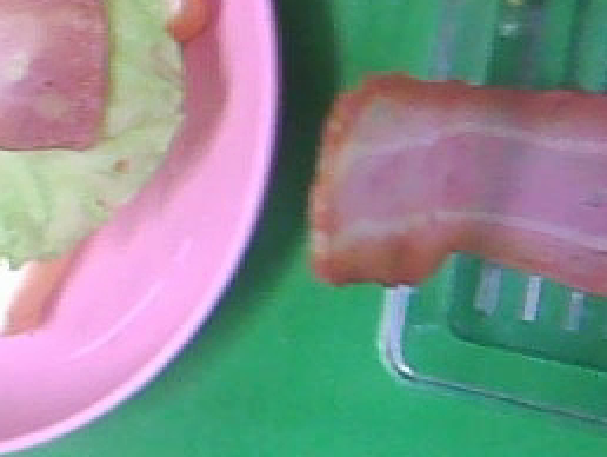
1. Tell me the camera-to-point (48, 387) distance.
Point (48, 387) lies at roughly 32.5 centimetres from the camera.
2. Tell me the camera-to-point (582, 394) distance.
Point (582, 394) lies at roughly 30.2 centimetres from the camera.
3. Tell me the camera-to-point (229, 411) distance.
Point (229, 411) lies at roughly 32.8 centimetres from the camera.
